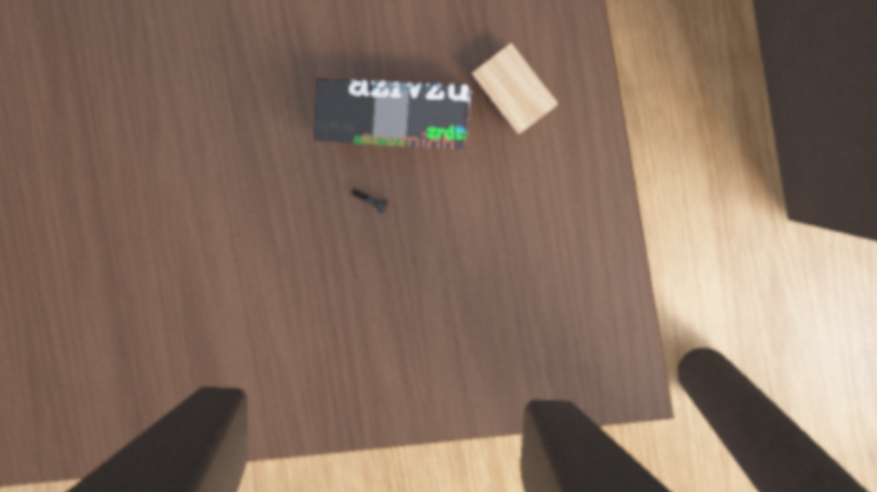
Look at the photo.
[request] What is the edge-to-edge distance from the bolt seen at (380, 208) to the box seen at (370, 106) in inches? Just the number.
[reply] 1
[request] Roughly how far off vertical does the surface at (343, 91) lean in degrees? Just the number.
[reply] 90
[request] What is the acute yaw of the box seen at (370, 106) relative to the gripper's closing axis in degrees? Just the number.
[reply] 1
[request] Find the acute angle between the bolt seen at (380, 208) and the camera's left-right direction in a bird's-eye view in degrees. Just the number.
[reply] 26
